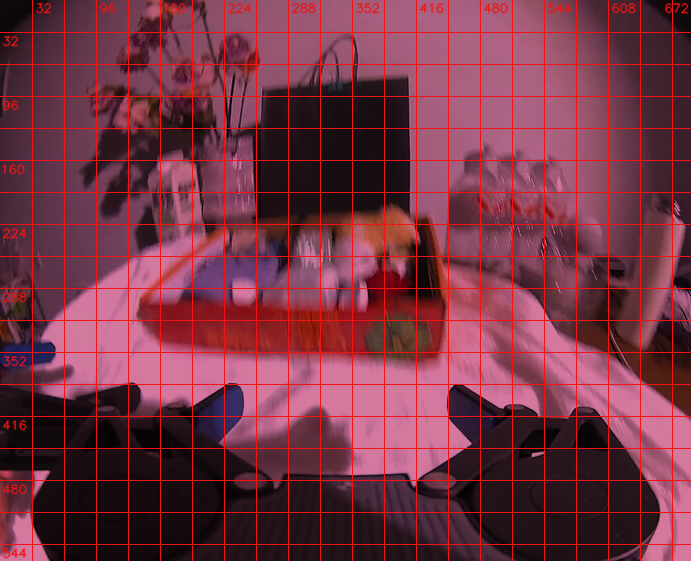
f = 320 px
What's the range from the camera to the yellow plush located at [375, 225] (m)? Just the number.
0.384
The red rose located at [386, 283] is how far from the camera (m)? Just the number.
0.316
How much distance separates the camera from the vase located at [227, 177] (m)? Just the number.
0.496
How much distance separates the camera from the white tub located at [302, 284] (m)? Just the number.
0.301
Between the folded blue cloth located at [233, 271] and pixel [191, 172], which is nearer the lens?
folded blue cloth located at [233, 271]
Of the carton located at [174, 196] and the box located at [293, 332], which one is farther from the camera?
carton
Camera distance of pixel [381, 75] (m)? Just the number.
0.457
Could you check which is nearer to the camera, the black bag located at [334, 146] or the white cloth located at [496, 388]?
white cloth
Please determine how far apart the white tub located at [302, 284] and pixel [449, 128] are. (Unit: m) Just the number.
0.414
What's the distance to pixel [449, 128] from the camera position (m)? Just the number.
0.482
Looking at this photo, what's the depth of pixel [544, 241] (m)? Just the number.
0.506
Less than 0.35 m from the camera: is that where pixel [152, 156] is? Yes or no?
No
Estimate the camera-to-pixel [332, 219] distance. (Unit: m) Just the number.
0.445
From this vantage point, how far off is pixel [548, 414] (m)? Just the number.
0.212
